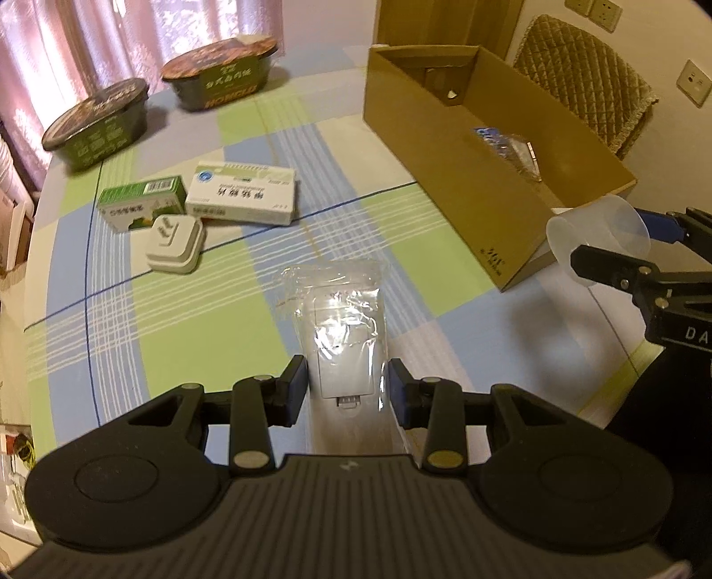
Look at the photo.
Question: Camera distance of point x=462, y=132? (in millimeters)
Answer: I'd estimate 295 millimeters.

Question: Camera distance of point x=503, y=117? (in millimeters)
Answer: I'd estimate 444 millimeters.

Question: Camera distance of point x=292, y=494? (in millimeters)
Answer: I'd estimate 53 millimeters.

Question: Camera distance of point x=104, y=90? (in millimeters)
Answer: I'd estimate 400 millimeters.

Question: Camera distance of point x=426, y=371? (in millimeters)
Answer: I'd estimate 301 millimeters.

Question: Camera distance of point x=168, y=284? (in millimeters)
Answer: I'd estimate 332 millimeters.

